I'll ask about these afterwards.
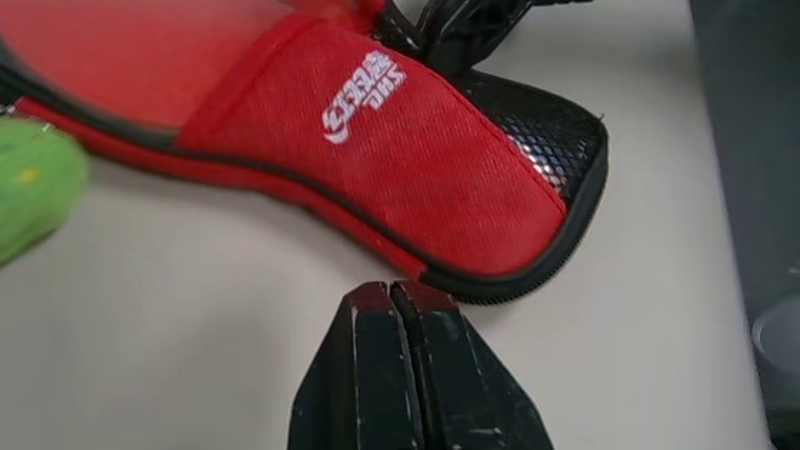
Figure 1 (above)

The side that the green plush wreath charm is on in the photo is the left.
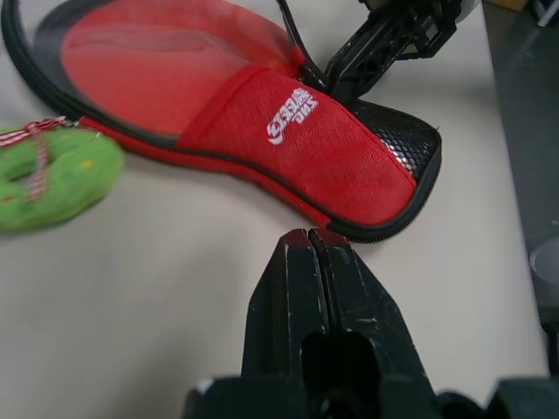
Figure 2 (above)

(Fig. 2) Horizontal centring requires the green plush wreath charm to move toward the right.
